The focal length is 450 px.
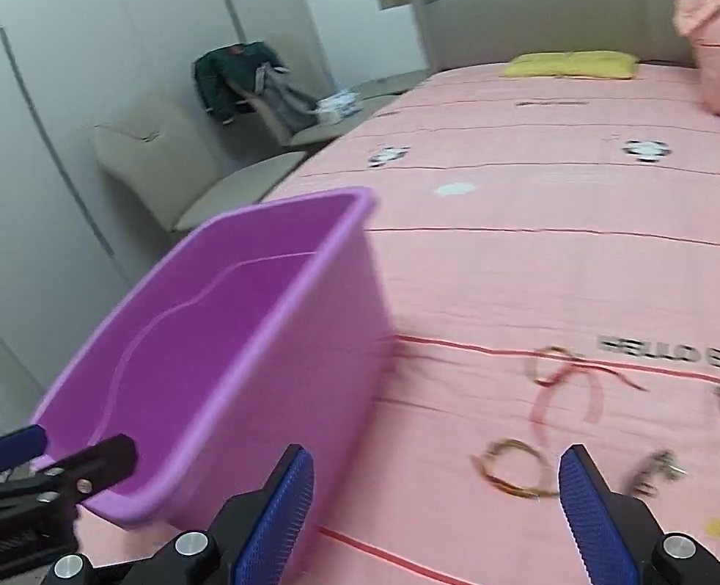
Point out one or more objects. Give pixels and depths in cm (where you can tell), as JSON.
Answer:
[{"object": "red string bracelet", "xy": [562, 377]}, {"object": "orange bracelet", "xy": [515, 469]}, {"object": "purple plastic bin", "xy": [258, 362], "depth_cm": 26.5}, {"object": "dark chain", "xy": [654, 473]}]

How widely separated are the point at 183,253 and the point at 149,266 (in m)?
1.252

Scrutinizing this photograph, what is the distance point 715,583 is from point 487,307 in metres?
0.478

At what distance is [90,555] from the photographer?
42.0 centimetres

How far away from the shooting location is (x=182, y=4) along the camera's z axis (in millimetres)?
1520

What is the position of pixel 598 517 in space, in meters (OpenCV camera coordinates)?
(0.049, 0.047, 0.076)

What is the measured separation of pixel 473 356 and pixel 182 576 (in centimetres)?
42.5

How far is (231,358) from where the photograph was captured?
553mm

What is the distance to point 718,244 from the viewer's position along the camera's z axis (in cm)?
46.1

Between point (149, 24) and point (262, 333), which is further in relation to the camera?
point (149, 24)

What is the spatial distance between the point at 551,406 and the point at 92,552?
56.7 cm

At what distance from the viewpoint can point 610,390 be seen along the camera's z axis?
361 mm

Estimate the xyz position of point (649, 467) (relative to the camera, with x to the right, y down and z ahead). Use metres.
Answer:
(0.229, 0.137, 0.286)

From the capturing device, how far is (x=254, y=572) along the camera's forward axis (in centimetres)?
7.3

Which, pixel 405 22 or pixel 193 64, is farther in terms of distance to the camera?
pixel 405 22

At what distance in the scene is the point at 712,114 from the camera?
0.816 metres

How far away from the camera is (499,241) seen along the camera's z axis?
0.622m

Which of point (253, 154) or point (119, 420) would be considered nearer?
point (119, 420)
